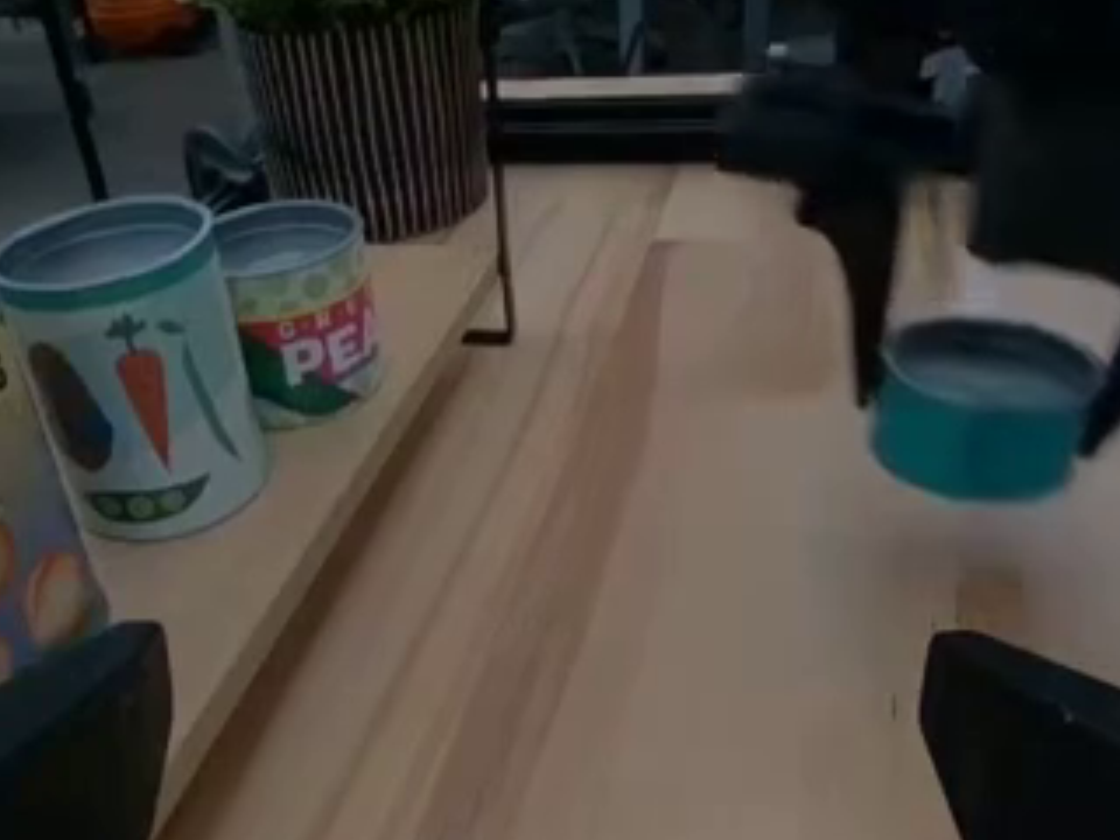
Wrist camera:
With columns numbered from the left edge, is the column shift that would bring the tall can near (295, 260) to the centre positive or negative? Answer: Positive.
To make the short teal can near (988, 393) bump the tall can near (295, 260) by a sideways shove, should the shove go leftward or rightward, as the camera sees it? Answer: Leftward.
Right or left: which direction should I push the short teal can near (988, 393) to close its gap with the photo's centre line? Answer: Left.
